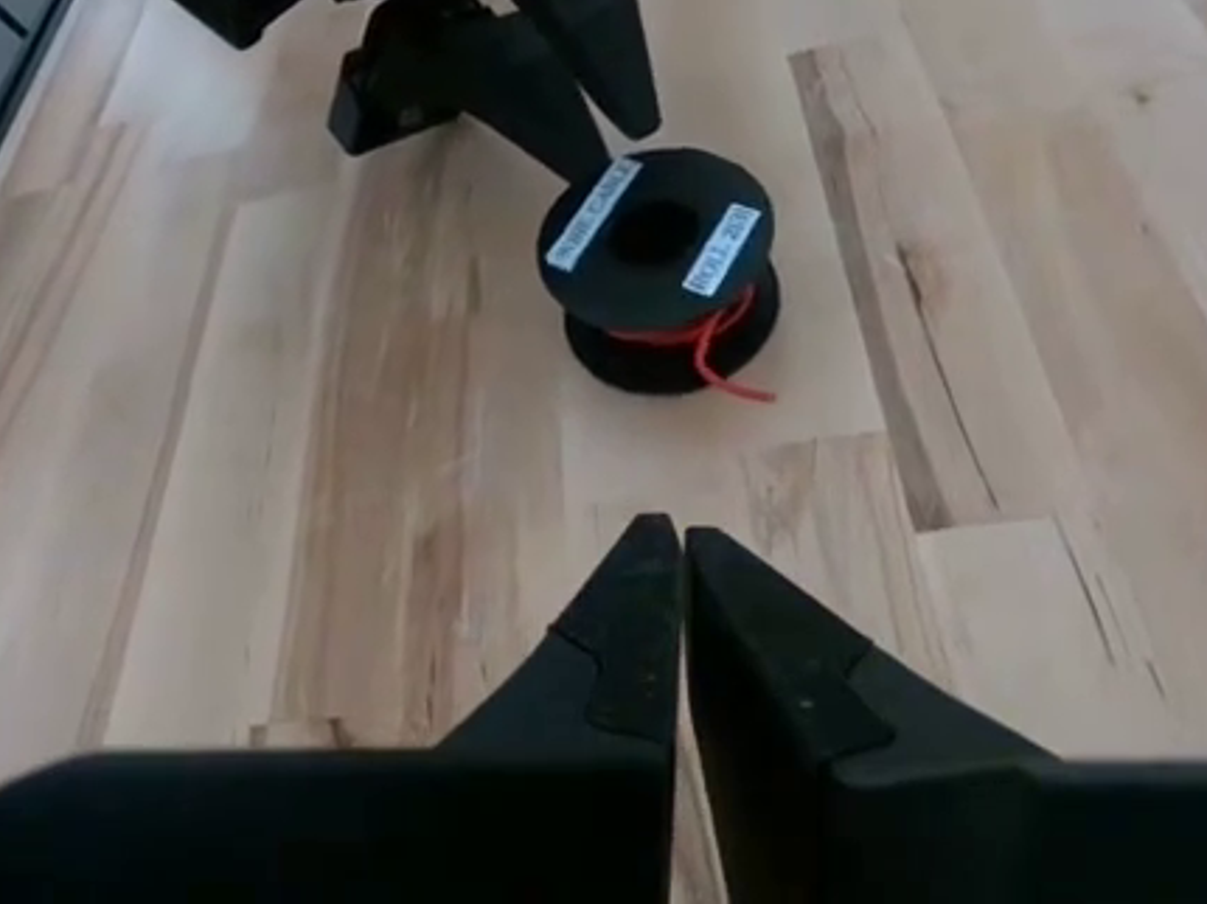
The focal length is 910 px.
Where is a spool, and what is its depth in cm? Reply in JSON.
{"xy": [658, 228], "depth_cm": 26.1}
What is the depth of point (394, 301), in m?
0.311
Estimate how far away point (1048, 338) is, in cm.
24.6
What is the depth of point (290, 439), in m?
0.288
